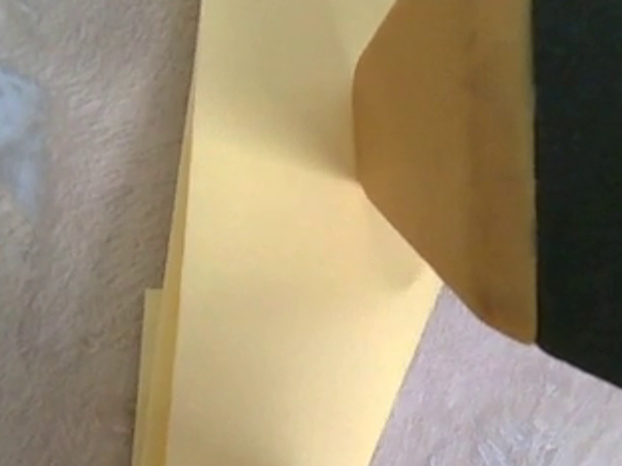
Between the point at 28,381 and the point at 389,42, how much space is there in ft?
0.167

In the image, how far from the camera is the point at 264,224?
0.096 m

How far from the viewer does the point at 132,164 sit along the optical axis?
0.288 feet

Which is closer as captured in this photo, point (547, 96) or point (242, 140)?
point (547, 96)

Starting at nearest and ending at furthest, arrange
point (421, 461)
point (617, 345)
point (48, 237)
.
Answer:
1. point (617, 345)
2. point (48, 237)
3. point (421, 461)

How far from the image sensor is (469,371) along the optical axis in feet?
0.427

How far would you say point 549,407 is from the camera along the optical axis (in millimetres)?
147

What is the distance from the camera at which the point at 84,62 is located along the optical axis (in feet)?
0.275

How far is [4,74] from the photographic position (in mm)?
78

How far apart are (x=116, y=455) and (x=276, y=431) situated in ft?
0.069

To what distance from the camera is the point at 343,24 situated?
0.104 meters

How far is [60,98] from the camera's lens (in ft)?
0.270

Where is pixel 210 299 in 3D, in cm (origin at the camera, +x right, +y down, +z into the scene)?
(-1.2, 0.8, 9.2)

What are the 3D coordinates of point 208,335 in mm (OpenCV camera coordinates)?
(-12, 12, 92)

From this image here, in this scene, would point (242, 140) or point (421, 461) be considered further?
point (421, 461)

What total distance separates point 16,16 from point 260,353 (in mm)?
47

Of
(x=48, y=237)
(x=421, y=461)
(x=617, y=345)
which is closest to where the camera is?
(x=617, y=345)

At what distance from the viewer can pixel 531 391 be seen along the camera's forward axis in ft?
0.468

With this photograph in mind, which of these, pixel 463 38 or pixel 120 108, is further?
pixel 120 108

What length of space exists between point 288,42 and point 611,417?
0.113 m

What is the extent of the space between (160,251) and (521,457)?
3.39 inches

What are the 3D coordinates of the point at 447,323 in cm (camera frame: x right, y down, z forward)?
(2.2, 1.5, 12.5)
